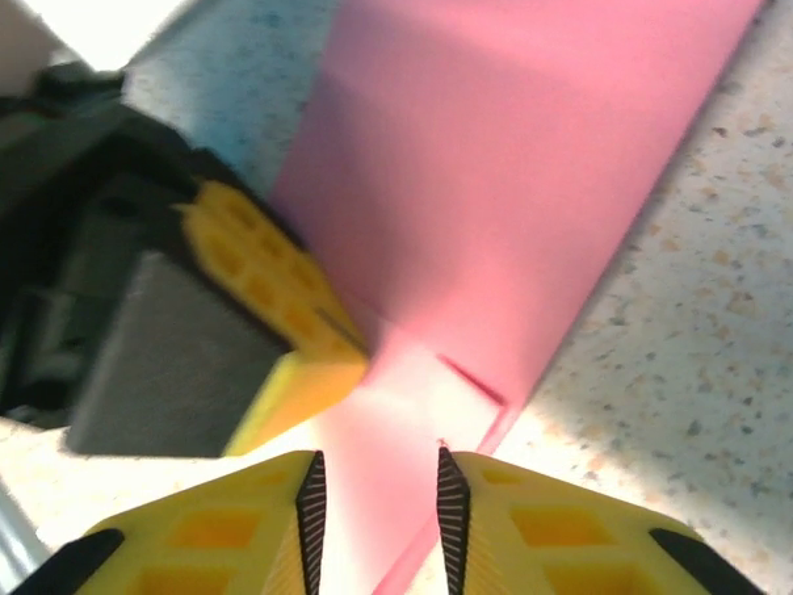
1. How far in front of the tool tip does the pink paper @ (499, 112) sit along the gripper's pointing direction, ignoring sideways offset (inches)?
2 in.
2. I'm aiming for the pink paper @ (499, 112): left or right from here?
Right.
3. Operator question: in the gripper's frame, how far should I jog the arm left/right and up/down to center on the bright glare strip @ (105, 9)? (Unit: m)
0.04 m to the left, then 0.08 m up.
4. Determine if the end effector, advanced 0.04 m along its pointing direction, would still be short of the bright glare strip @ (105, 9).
No.
